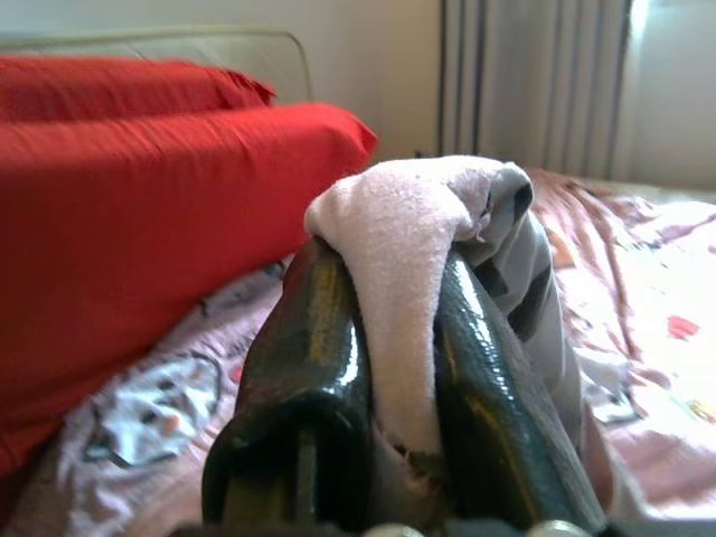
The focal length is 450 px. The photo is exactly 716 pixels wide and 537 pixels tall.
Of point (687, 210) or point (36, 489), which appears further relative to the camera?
point (687, 210)

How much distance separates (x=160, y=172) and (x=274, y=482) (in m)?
0.531

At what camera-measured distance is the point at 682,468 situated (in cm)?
47.8

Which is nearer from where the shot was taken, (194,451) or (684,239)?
(194,451)

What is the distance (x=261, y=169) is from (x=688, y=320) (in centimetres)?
74.8

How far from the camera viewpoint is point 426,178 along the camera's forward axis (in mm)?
73

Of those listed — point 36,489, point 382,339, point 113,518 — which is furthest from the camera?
point 36,489

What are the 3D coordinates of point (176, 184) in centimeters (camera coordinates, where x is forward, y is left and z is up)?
(55.3, 22.3, 9.8)

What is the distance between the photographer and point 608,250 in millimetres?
937

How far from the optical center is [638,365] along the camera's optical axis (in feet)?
2.029

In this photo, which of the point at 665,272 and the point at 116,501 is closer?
the point at 116,501

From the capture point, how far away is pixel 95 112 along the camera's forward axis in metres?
0.679

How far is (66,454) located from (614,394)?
28.03 inches

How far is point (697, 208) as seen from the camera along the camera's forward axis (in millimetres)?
1078

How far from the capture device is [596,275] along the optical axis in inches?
33.76

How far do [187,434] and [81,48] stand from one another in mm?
751

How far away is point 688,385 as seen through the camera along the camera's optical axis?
598 millimetres

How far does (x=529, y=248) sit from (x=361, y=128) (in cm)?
78.7

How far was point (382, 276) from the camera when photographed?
61 millimetres

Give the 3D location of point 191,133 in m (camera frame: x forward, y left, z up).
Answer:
(0.545, 0.200, 0.159)

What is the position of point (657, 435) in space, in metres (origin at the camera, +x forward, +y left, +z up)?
(0.495, -0.340, -0.194)

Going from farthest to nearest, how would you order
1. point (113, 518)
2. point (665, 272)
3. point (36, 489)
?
point (665, 272) > point (36, 489) > point (113, 518)
